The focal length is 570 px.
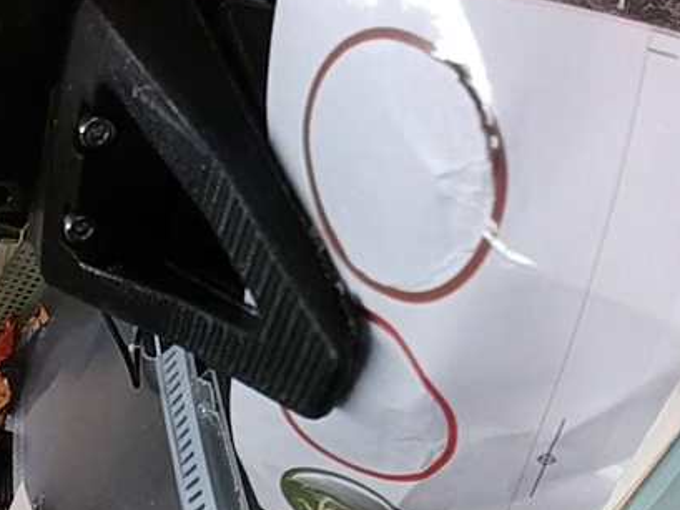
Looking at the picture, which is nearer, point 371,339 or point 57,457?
point 371,339

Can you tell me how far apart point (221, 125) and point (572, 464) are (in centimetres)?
6.7

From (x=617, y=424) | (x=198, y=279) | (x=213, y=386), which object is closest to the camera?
(x=617, y=424)

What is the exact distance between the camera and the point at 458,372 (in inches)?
2.74

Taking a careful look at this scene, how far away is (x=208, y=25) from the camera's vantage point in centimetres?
9.7

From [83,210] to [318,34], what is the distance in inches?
2.38

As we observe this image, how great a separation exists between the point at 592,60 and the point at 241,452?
0.300 feet

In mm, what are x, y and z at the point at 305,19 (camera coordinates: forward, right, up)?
(71, -5, 31)

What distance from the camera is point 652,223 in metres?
0.052

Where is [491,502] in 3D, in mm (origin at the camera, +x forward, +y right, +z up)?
(72, 21, -34)

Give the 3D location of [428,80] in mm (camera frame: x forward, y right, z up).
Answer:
(63, 10, 20)

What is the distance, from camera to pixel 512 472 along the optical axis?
6.8cm

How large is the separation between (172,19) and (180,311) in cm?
5.0

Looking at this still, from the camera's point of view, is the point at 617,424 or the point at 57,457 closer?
the point at 617,424

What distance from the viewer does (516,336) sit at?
0.209ft

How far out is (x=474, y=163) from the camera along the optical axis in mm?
62

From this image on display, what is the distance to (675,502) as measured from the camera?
0.572 feet

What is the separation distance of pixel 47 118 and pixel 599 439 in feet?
0.371

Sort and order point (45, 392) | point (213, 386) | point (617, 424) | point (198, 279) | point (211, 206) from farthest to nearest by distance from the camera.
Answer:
point (45, 392) > point (213, 386) > point (198, 279) > point (211, 206) > point (617, 424)

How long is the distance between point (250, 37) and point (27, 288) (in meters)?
0.804

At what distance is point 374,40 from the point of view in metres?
0.065

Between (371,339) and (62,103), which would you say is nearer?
(371,339)

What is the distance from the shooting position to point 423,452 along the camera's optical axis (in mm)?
76
